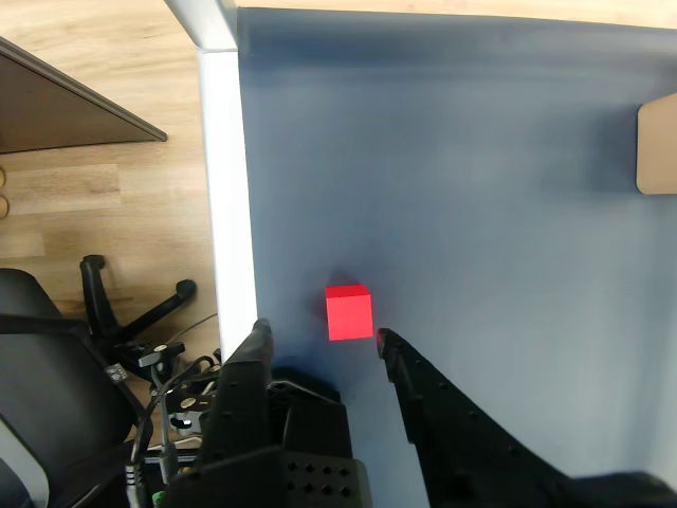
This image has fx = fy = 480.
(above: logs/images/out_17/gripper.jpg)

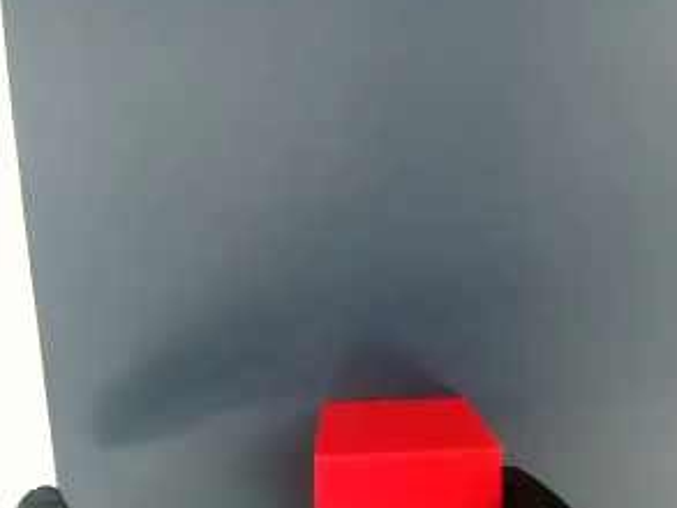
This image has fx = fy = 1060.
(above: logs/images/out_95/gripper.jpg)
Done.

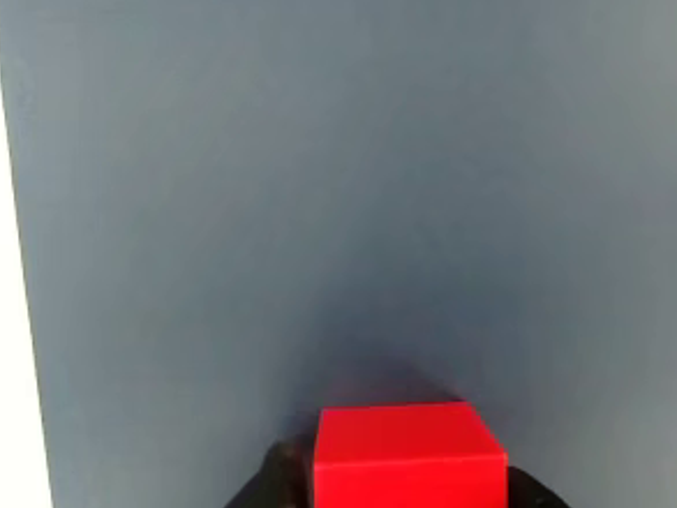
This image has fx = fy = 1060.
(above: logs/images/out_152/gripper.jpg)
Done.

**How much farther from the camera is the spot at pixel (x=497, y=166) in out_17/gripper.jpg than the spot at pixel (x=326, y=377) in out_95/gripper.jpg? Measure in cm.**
3.0 cm

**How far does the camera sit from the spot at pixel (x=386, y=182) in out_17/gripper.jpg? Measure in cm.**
21.8 cm

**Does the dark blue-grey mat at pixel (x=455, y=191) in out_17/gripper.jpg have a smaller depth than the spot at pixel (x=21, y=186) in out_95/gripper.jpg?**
No

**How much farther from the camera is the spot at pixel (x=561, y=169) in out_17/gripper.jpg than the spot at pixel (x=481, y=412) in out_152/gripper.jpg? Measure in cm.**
3.0 cm

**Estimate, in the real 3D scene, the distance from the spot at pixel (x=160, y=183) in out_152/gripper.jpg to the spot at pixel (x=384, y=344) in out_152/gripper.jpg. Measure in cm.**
4.9 cm

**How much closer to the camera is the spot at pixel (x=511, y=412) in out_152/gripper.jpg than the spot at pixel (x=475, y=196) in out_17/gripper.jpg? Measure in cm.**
3.1 cm

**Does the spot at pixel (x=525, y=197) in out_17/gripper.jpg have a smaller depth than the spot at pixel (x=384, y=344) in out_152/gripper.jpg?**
No

